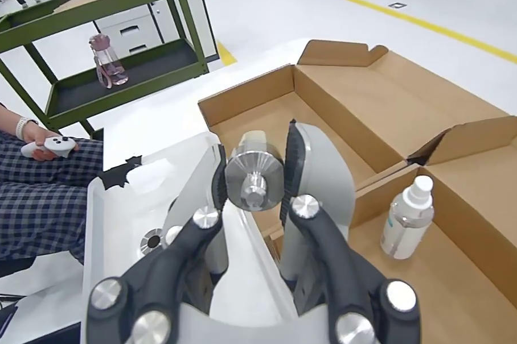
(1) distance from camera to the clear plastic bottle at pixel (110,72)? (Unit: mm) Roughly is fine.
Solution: 1166 mm
